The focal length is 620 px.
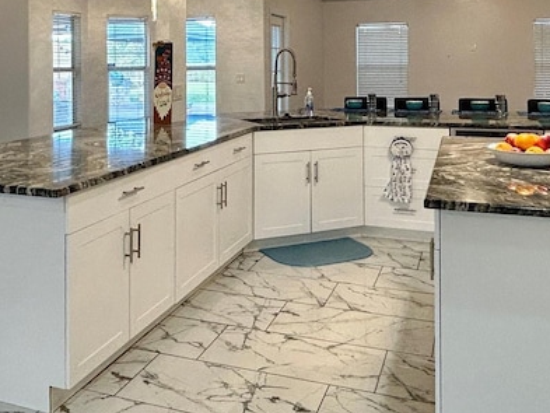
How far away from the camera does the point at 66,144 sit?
9.90ft

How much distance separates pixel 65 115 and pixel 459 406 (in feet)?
22.5

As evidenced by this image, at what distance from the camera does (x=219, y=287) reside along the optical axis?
3533 millimetres

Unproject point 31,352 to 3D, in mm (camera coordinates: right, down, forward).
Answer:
(-842, 505, 2193)

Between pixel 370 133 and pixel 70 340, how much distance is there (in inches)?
111

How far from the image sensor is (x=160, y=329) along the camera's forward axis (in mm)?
2923

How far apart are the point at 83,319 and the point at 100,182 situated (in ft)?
1.59

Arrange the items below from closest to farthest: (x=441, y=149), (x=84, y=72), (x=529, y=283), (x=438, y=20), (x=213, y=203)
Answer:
(x=529, y=283), (x=441, y=149), (x=213, y=203), (x=84, y=72), (x=438, y=20)

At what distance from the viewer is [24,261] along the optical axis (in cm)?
215

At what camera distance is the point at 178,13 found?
394 cm

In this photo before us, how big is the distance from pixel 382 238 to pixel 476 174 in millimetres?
2411

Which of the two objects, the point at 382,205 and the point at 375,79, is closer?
the point at 382,205

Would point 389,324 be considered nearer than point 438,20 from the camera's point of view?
Yes

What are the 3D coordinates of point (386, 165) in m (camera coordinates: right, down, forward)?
(0.80, -0.29, 4.40)

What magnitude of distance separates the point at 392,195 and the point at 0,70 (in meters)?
5.01

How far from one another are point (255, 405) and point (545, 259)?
3.67ft

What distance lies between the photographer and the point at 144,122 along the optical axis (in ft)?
14.4

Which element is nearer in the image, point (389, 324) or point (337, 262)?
point (389, 324)

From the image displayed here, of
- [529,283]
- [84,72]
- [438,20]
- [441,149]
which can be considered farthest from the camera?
[438,20]

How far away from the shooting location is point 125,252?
245 centimetres

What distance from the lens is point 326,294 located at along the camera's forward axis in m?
3.38

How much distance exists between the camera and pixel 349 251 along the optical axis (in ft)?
13.9

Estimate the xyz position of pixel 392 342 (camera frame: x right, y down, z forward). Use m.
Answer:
(0.53, 0.61, 2.73)
